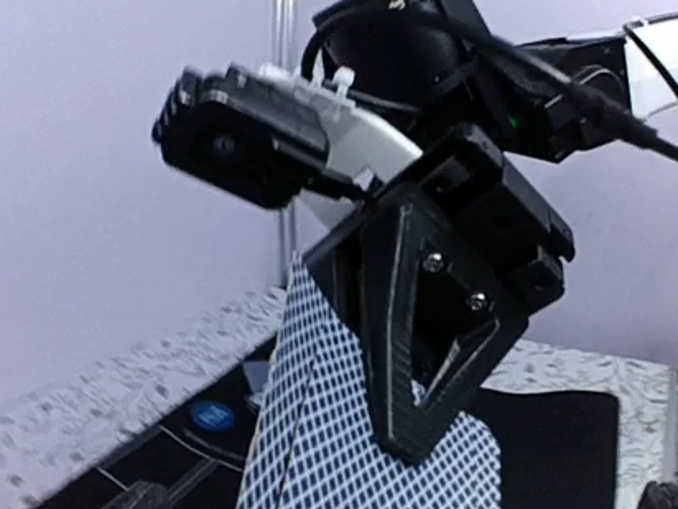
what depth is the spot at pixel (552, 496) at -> 46.1 cm or so.
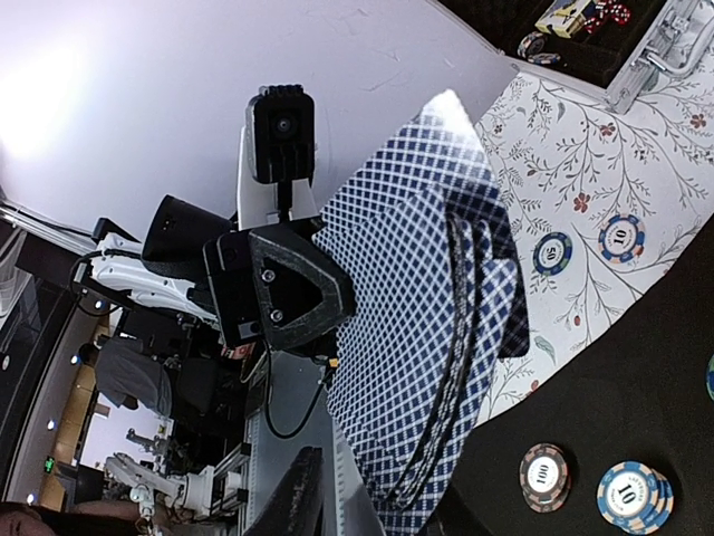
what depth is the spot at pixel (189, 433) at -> 298.2 cm or so.
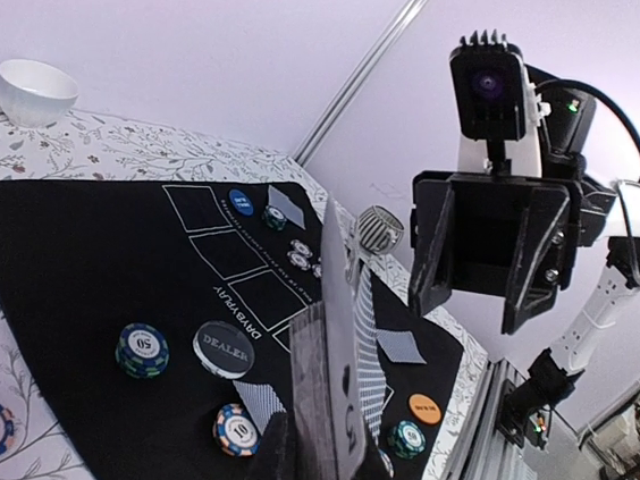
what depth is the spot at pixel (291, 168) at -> 92.5 cm or so.
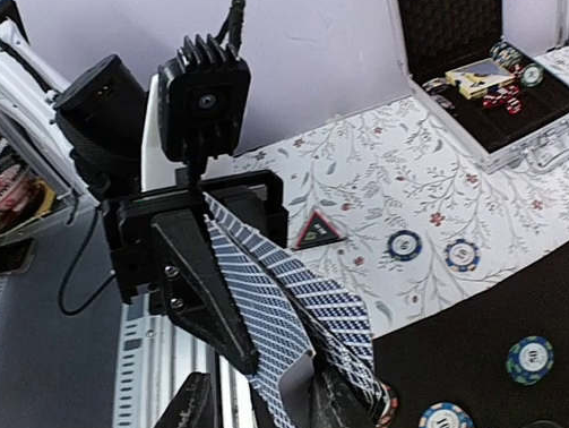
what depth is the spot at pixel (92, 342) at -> 46.7 cm or so.
